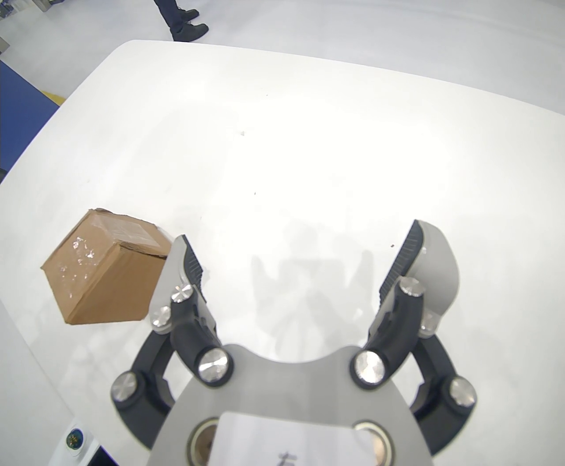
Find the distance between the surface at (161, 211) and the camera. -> about 28.7 centimeters
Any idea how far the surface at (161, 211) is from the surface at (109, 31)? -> about 367.5 centimeters
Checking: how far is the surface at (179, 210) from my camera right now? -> about 28.2 centimeters
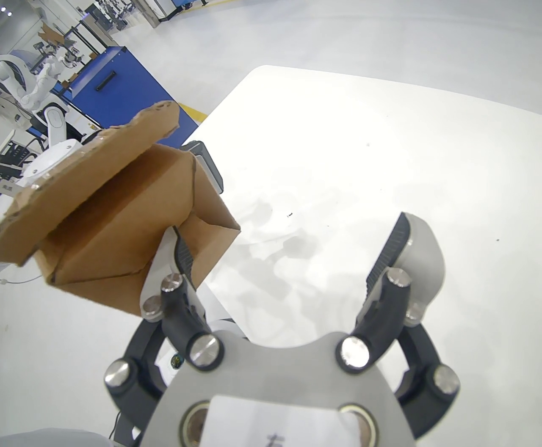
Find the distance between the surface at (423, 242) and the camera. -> about 7.8 centimeters
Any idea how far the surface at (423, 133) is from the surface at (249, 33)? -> about 323.9 centimeters
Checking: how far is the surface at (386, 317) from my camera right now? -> about 6.2 centimeters
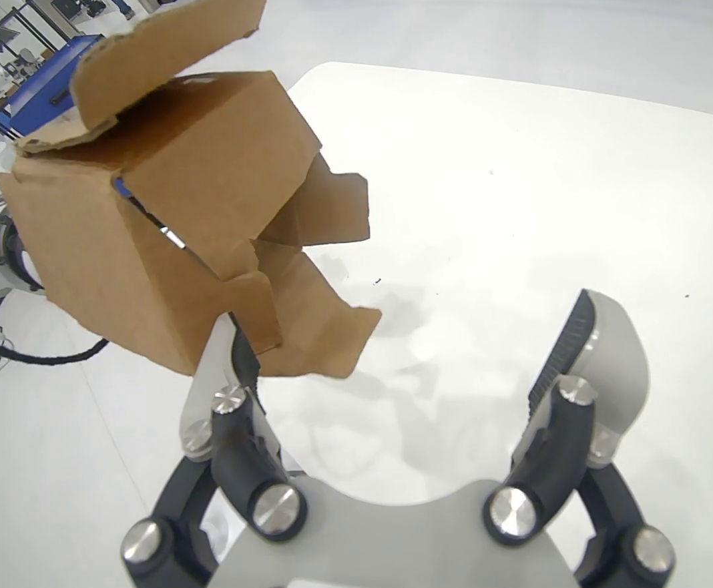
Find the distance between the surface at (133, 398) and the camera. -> about 134.9 centimeters
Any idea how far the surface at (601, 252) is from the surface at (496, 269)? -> about 10.6 centimeters
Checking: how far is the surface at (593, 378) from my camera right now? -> about 7.1 centimeters
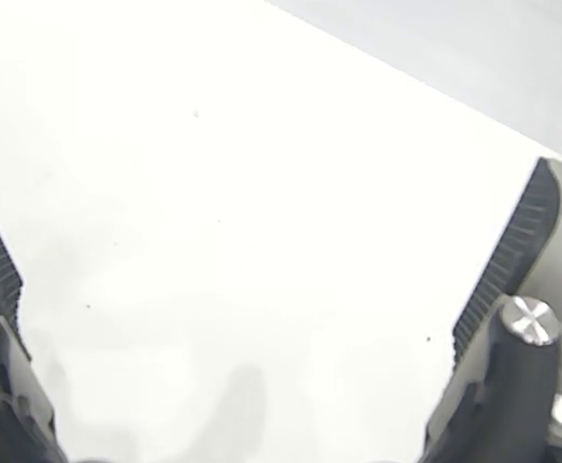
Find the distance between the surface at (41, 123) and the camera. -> about 39.1 centimeters
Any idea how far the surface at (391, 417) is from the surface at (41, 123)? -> about 33.5 centimeters
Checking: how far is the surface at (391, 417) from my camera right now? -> about 35.8 centimeters
